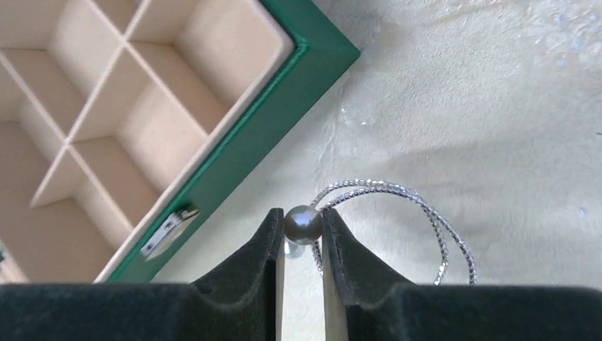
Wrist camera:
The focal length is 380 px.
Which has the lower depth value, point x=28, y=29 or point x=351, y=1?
point x=351, y=1

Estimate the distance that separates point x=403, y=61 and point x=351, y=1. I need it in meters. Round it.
0.04 m

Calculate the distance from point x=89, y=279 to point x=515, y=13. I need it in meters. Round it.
0.28 m

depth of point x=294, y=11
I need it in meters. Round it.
0.14 m

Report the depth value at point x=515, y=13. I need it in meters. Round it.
0.15 m

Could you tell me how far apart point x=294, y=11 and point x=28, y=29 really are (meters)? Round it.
0.20 m

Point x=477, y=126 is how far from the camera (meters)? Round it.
0.16 m

